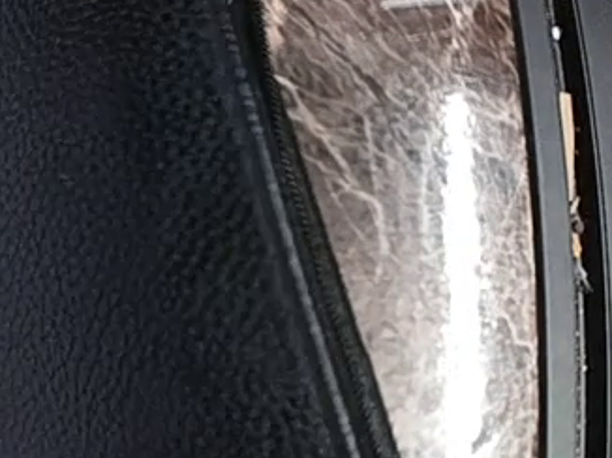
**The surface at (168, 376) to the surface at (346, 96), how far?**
8.5 cm

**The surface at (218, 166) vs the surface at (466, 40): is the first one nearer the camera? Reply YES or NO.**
YES

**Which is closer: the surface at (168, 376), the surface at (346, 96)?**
the surface at (168, 376)

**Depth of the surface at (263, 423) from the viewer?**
9.3 cm

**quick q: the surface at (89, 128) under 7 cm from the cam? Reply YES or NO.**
NO

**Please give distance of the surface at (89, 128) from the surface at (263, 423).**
5.6 cm

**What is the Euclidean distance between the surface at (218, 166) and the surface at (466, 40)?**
9.2 cm

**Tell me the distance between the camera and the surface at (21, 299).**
10.8 cm

